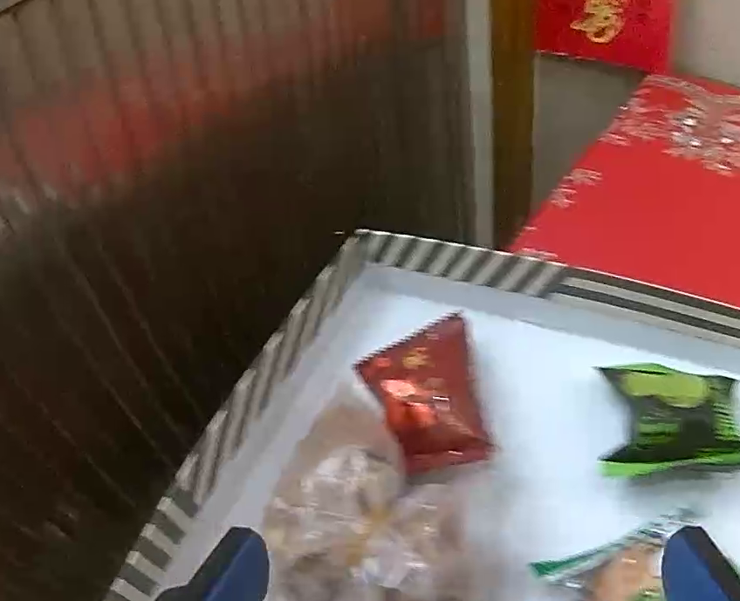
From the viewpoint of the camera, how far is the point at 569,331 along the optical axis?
0.230 metres

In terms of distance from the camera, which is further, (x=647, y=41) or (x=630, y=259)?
(x=647, y=41)

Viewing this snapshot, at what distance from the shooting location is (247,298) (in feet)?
1.360

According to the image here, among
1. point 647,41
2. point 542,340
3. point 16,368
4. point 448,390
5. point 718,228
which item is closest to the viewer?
point 448,390

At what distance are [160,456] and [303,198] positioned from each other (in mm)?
232

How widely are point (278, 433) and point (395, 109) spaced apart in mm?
399

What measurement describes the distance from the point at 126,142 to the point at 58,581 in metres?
0.283

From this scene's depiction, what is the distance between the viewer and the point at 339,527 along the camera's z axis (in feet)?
0.468

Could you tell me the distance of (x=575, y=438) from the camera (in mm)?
191

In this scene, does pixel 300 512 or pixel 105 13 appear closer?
pixel 300 512

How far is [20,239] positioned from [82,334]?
2.91 inches

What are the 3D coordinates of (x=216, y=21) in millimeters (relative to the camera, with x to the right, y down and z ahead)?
(-106, -185, 310)

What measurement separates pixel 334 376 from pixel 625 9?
555mm

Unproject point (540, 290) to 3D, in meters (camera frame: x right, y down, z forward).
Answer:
(0.074, -0.006, 0.227)

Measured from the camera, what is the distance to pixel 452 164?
67.0 cm

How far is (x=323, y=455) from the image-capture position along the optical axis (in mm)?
159

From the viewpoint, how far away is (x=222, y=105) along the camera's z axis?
34.1cm

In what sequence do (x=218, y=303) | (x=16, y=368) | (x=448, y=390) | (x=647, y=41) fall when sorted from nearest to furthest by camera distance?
1. (x=448, y=390)
2. (x=16, y=368)
3. (x=218, y=303)
4. (x=647, y=41)

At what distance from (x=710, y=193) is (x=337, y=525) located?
0.333 metres

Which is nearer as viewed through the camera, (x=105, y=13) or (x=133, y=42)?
(x=105, y=13)

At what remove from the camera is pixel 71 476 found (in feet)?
0.966

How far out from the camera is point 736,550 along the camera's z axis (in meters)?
0.141

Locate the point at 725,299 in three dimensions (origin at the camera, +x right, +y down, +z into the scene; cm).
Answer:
(18.6, -0.7, 23.8)
